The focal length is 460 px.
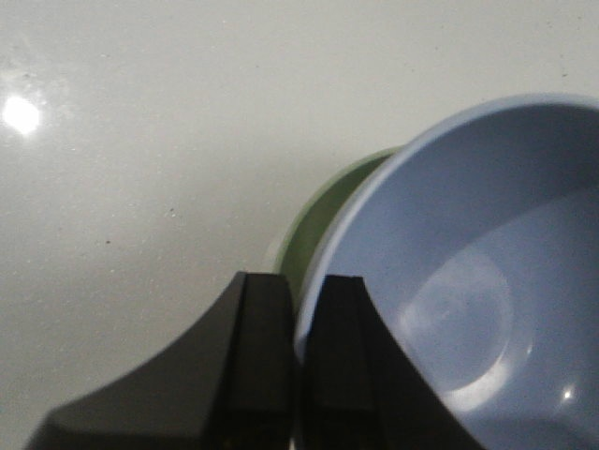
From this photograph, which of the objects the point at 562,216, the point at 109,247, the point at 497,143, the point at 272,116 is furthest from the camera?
the point at 272,116

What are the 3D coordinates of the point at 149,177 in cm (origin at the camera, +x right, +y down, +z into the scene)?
(-7.4, -1.3, 22.7)

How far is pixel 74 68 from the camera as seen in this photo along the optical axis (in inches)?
9.12

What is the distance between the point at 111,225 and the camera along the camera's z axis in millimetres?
221

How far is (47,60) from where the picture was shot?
23.0cm

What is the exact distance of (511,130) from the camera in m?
0.134

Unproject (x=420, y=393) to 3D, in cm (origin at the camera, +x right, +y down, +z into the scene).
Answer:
(2.0, 3.1, 7.6)

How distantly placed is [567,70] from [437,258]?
0.579ft

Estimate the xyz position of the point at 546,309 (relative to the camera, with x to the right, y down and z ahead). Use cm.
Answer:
(8.8, 3.8, 16.5)

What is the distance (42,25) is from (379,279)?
21.0 centimetres

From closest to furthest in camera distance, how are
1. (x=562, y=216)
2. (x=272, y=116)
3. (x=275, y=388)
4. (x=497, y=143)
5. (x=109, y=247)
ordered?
1. (x=275, y=388)
2. (x=497, y=143)
3. (x=562, y=216)
4. (x=109, y=247)
5. (x=272, y=116)

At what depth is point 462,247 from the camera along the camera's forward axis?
0.534 feet

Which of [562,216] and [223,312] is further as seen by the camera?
[562,216]

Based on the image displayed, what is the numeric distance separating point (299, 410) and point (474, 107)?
20.3 centimetres

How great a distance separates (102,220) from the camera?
220 millimetres

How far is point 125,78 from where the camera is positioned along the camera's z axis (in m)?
0.234

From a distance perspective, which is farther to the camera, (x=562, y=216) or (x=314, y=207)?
(x=314, y=207)

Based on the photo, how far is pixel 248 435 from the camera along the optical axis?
73 millimetres

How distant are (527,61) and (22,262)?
283mm

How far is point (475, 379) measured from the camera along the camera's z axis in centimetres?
16.5

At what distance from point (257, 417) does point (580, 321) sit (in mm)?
139

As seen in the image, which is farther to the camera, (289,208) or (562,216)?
(289,208)
